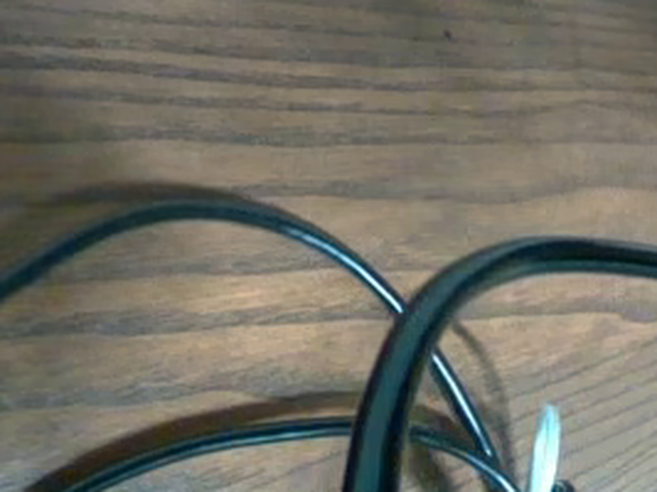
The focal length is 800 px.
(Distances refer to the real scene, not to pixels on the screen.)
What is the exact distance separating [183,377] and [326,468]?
4.1 centimetres

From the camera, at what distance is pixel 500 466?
0.213m

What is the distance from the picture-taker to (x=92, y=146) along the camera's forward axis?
0.537ft

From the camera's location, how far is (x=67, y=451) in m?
0.153

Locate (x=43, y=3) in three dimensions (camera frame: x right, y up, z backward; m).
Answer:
(-0.055, 0.047, -0.162)

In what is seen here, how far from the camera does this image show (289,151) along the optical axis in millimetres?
189

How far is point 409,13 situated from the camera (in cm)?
21.7

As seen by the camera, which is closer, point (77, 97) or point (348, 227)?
point (77, 97)

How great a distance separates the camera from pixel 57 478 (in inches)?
5.94

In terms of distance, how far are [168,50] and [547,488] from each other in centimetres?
14.8

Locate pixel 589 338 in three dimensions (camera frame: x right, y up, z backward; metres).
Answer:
(0.081, -0.029, -0.242)

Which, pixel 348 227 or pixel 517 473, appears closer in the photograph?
pixel 348 227

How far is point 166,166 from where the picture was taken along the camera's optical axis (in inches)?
6.76

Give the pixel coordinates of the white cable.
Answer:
(542,458)

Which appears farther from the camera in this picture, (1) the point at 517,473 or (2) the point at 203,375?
(1) the point at 517,473

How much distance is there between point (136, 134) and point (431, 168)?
0.081 m

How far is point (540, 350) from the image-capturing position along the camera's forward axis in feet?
0.750

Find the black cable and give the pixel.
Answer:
(586, 259)

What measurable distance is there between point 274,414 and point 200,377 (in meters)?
0.020
